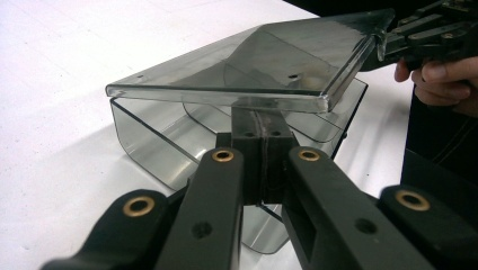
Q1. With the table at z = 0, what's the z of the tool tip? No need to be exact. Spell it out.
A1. Seven centimetres.

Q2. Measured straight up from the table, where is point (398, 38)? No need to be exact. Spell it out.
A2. Nine centimetres.

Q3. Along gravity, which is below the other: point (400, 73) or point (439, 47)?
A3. Point (400, 73).

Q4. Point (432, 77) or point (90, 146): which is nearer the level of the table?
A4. Point (90, 146).

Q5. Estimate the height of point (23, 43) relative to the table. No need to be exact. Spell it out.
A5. Zero centimetres.

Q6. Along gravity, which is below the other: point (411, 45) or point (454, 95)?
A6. Point (454, 95).

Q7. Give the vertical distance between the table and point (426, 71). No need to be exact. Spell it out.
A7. Seven centimetres.

